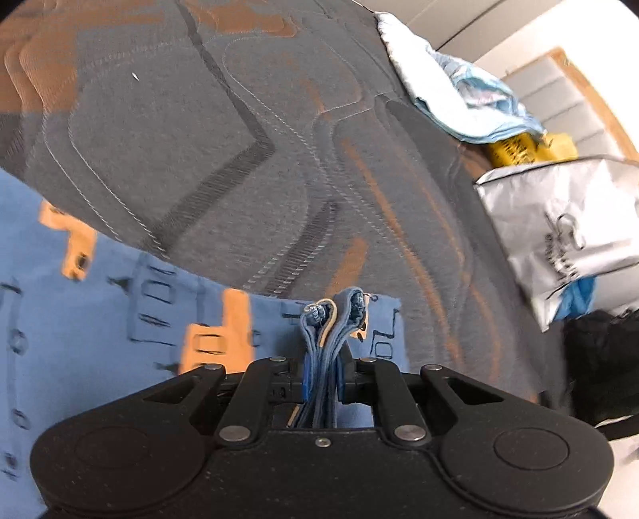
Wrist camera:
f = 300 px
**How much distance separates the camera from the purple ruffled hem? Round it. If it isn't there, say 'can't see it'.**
can't see it

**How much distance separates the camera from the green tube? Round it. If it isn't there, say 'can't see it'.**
can't see it

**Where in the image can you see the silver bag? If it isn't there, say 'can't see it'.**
(x=567, y=227)

